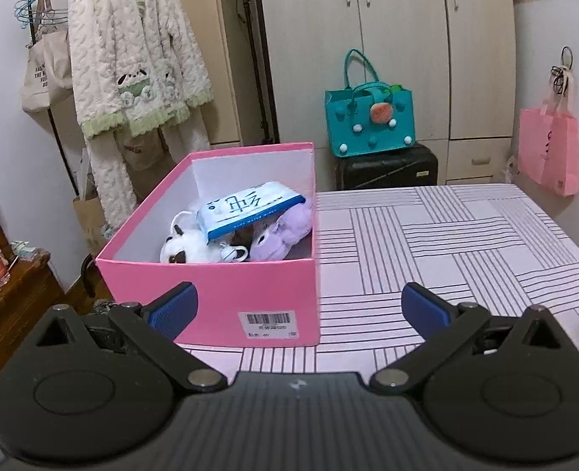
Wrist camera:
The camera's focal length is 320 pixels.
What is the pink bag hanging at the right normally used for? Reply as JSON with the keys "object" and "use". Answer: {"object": "pink bag", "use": "carrying belongings"}
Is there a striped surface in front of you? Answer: Yes, there is a white surface with thin dark stripes in front of you.
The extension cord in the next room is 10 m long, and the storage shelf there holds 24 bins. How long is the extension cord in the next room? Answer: The extension cord in the next room is 10 m long.
Depth reading at the pink box @ (224, 302)? Spell it out. Answer: Twenty-six centimetres.
So how far away from us is the spot at pixel (95, 266) in this picture? Spell it out. Answer: One hundred forty-one centimetres.
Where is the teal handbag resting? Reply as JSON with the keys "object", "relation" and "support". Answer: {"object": "teal handbag", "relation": "on", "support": "black case"}
